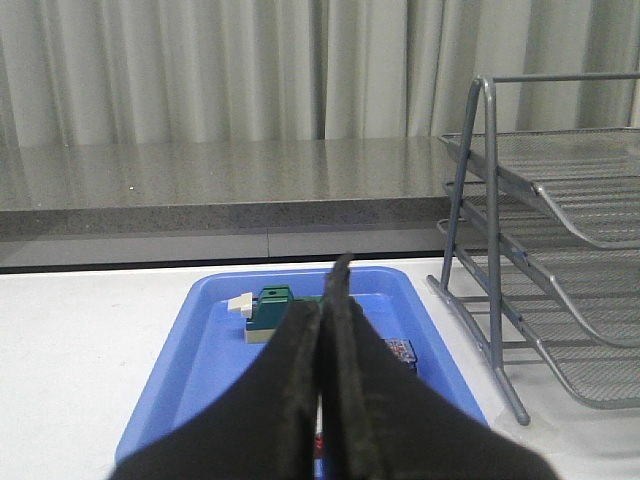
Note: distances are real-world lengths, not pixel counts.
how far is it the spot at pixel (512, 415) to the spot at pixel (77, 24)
Estimated: 49 in.

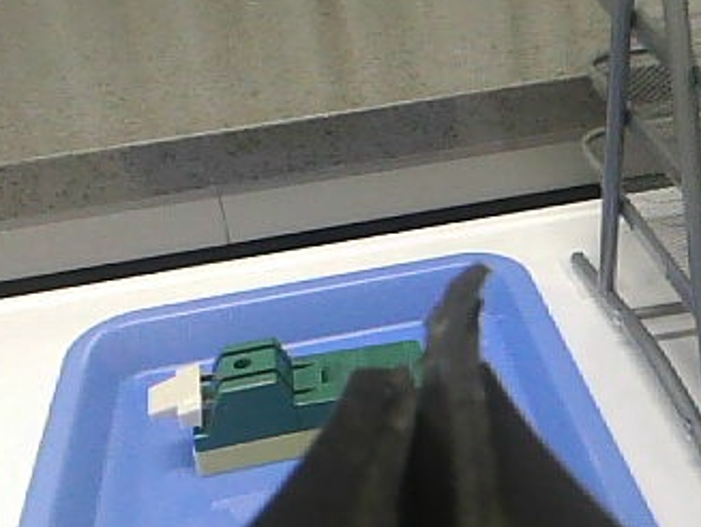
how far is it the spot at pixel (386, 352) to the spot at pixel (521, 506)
Estimated: 19 in.

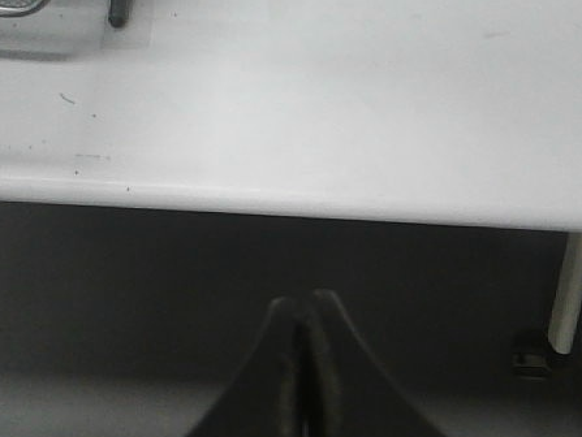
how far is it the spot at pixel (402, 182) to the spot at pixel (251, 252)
Estimated: 27 in.

